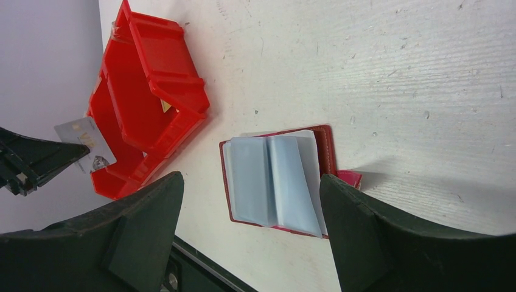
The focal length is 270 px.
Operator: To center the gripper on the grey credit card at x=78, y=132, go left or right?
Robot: left
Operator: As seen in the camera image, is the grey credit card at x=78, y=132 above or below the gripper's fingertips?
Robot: above
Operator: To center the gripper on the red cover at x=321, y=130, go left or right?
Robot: right
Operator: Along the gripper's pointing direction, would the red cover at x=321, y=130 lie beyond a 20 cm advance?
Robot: no
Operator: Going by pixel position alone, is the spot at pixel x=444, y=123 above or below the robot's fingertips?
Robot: above
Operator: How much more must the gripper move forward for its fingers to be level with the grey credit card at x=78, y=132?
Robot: 195 mm
